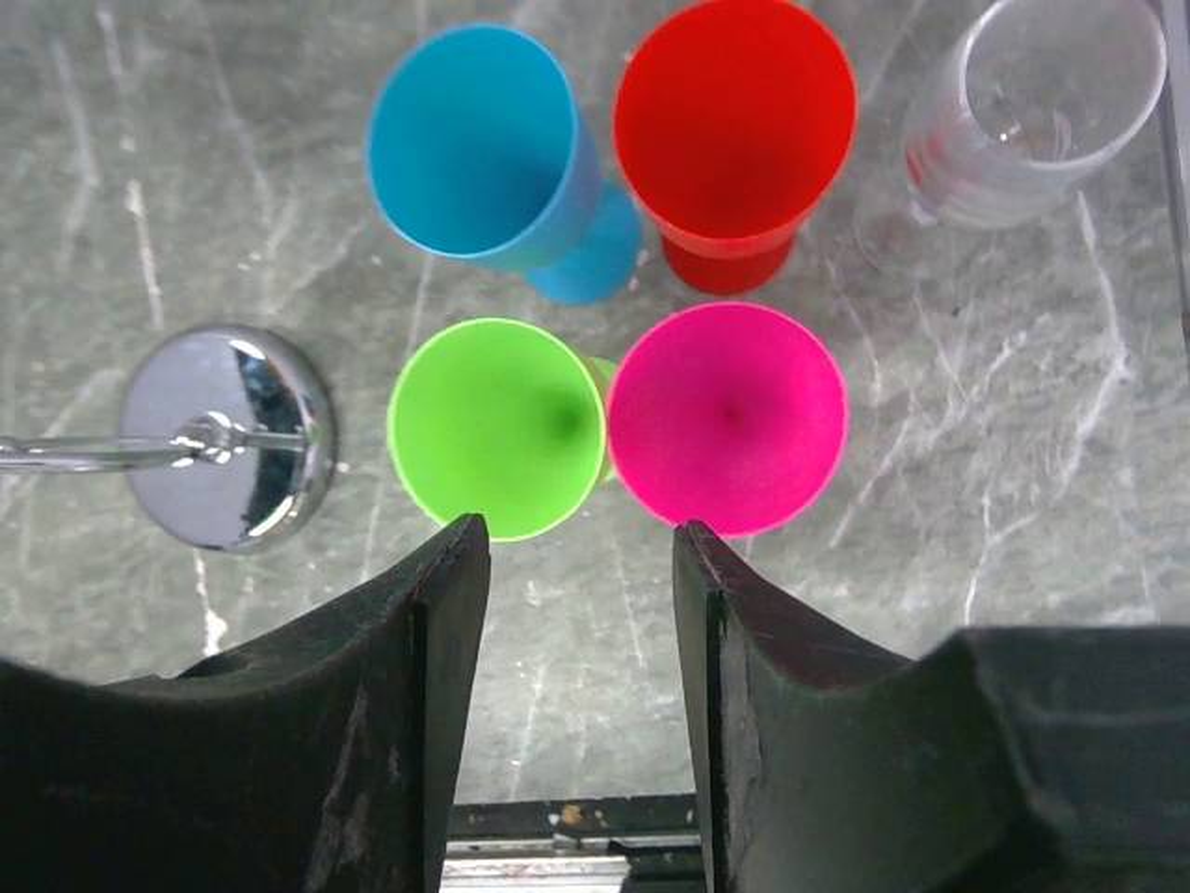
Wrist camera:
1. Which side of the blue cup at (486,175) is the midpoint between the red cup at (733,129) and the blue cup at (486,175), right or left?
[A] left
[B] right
[B]
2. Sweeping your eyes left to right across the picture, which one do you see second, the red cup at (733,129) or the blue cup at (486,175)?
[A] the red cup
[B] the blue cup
[A]
